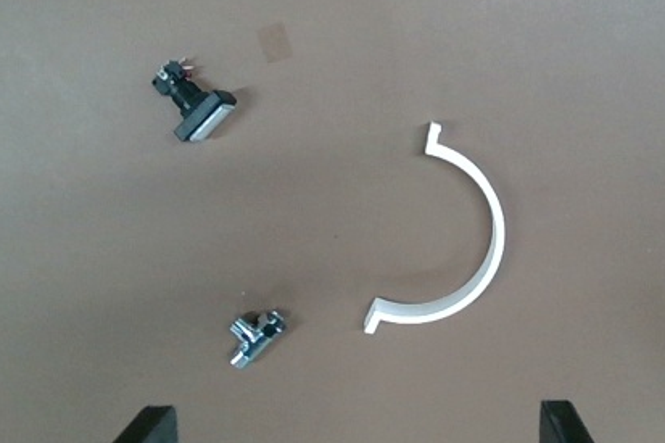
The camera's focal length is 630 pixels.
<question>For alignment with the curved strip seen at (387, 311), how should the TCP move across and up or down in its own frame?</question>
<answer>Left by 0.1 in; down by 3.4 in</answer>
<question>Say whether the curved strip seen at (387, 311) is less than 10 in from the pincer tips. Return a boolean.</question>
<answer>False</answer>
